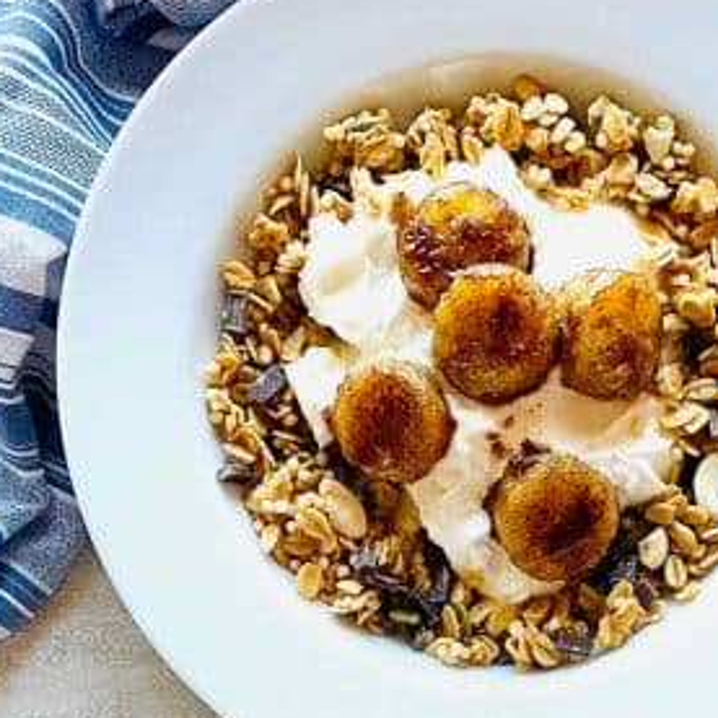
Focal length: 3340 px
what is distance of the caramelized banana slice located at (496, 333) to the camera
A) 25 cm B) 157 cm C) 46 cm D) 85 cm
D)
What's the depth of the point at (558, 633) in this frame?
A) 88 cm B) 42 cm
A)
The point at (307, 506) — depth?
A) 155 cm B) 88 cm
B)
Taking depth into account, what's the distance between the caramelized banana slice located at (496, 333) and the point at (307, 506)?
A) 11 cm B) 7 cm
B)
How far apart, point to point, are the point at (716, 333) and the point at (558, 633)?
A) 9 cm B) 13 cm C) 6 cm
A)
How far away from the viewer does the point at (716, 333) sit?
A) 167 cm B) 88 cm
B)
